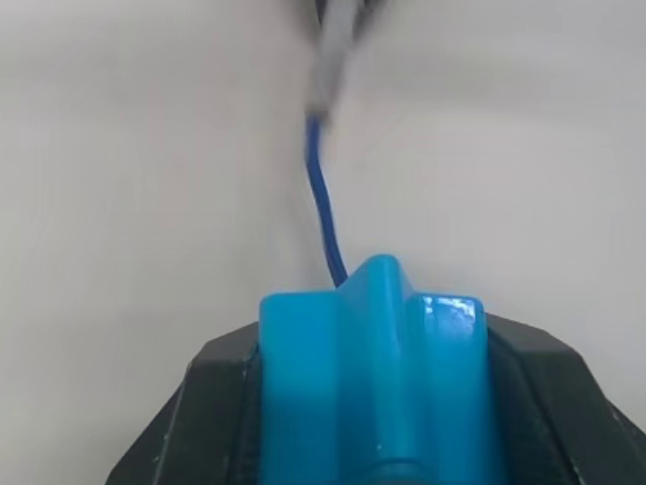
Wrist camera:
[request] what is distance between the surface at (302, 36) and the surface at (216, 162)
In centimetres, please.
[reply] Looks like 3.7 centimeters.
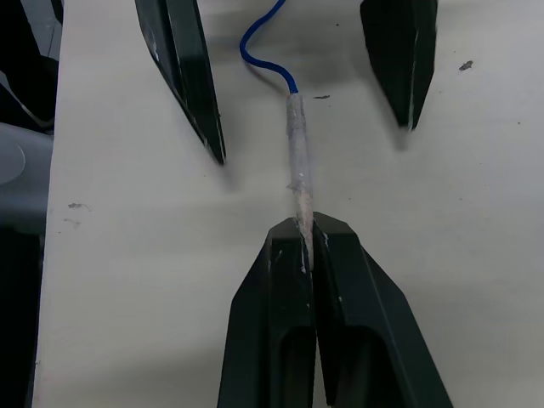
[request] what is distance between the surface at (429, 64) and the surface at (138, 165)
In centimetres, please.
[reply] Looks like 10.4 centimeters.
